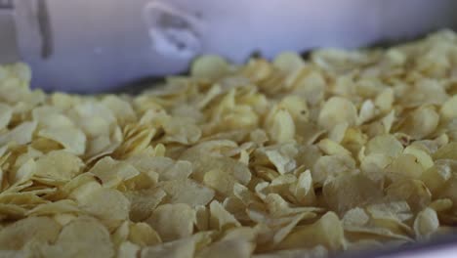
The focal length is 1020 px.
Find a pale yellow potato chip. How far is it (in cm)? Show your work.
Position in the image: (316, 235)
Endpoints: (277, 245), (342, 229)
Span in the image = sqrt((342 - 277)^2 + (245 - 229)^2) = 67 px
Physical span: about 5.3 cm
Depth = focal length * physical span / span in the image = 1020 * 5.3 / 67 = 80.7 cm
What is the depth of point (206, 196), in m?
0.906
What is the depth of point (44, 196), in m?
0.911
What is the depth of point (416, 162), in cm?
92.3
